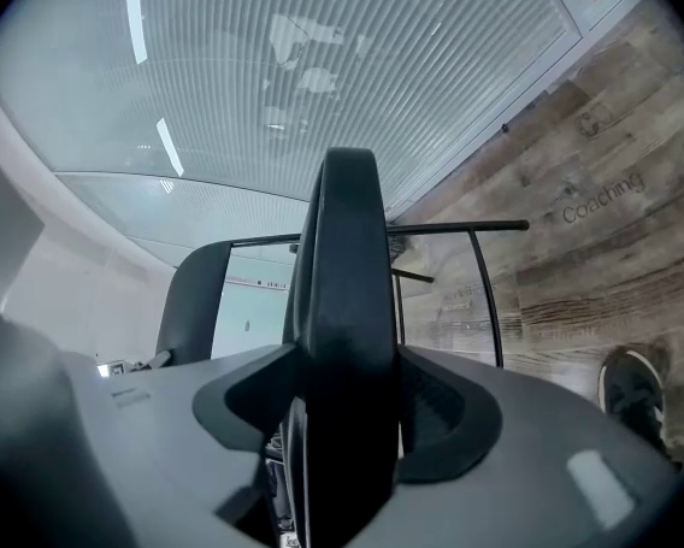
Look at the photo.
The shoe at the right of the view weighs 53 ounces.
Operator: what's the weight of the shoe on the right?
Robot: 53 ounces
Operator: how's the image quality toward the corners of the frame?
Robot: dark and distorted, fisheye-style
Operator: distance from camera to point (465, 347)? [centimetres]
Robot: 48.7
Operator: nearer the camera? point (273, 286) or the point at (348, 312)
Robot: point at (348, 312)
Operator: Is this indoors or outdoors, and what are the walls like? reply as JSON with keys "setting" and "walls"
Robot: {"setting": "indoors", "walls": "glass panels with blinds"}
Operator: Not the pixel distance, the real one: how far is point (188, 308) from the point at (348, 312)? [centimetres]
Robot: 48.9
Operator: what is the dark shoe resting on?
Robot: The shoe is on the wood-look floor.
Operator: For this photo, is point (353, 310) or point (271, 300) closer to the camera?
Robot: point (353, 310)
